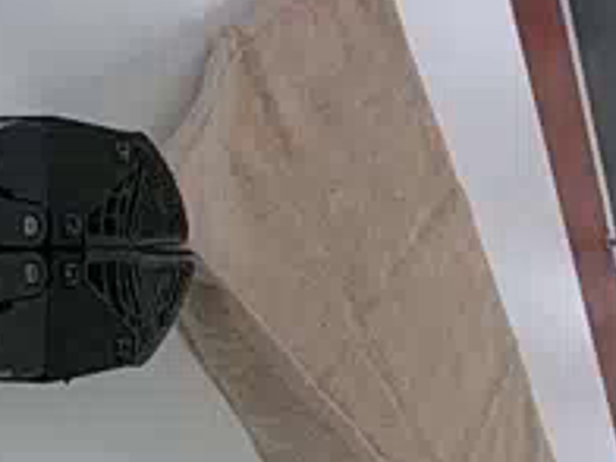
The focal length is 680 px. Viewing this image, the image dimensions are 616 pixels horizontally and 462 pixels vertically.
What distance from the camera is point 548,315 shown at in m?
0.713

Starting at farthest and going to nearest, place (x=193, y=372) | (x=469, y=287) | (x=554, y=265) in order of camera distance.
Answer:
(x=554, y=265) → (x=469, y=287) → (x=193, y=372)

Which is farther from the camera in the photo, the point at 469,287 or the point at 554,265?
the point at 554,265

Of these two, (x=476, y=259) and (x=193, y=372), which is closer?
(x=193, y=372)

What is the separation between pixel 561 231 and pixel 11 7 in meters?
0.597

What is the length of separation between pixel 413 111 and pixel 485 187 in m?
0.158

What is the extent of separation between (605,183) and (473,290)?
3422 mm

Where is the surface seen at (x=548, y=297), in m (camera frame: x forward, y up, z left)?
(0.711, -0.072, -0.262)

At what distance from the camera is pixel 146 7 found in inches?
13.42

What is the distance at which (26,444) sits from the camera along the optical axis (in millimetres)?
311

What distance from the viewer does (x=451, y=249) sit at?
505 millimetres

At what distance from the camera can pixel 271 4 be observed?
381mm

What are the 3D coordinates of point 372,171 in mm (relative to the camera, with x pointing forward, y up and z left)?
(433, 38, -42)

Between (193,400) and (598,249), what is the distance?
11.652 ft

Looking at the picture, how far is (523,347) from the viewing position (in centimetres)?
66.0

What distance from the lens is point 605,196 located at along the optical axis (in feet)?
11.760

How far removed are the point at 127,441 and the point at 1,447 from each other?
0.060 m

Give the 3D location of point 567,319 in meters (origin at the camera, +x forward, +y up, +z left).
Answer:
(0.745, -0.101, -0.298)

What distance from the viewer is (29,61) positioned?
0.302 metres

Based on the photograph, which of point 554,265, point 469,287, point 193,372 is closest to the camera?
point 193,372

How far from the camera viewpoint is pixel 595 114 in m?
3.429

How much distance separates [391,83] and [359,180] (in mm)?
74
